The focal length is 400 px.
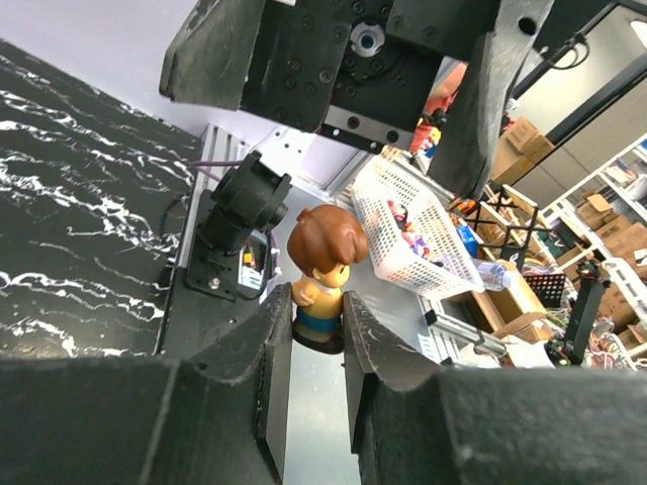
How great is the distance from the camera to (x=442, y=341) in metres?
0.79

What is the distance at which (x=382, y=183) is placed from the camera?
100.0 cm

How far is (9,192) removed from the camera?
42.3 centimetres

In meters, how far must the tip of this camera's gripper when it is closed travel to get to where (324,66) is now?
0.10

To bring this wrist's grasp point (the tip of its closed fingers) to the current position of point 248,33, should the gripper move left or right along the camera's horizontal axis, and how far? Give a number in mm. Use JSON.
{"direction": "left", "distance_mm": 29}

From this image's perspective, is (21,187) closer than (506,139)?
Yes

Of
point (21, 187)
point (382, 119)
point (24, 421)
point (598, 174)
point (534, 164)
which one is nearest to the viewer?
point (24, 421)

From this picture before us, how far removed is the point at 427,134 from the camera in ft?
4.46

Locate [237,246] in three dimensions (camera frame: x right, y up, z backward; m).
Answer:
(-0.122, 0.000, -0.546)

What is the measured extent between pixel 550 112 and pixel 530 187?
0.85m

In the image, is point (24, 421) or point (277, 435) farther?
point (277, 435)

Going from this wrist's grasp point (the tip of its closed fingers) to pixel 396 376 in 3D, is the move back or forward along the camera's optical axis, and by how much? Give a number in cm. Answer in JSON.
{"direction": "back", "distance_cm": 8.0}

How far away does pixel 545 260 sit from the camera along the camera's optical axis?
3126 mm

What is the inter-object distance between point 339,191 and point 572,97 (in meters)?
4.14

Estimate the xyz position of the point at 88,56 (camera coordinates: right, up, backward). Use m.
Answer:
(-0.385, 0.310, -0.635)

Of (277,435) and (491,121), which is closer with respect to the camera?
(277,435)

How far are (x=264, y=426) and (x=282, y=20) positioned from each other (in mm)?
171

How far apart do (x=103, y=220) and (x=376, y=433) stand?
0.50 meters

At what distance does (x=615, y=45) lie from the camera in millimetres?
3811

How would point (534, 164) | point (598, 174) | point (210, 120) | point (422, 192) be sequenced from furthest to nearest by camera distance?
point (534, 164)
point (598, 174)
point (422, 192)
point (210, 120)

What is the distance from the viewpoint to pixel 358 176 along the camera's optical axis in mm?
933

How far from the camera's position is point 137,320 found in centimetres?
42.2

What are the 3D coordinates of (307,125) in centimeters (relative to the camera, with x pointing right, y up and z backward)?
(-0.8, 5.7, -18.6)

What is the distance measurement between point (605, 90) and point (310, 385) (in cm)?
457.3

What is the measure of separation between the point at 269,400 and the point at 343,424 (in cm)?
48.3

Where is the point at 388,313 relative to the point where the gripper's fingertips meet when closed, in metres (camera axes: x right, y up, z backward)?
(0.121, -0.107, -0.587)

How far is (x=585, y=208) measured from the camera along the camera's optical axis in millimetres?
3487
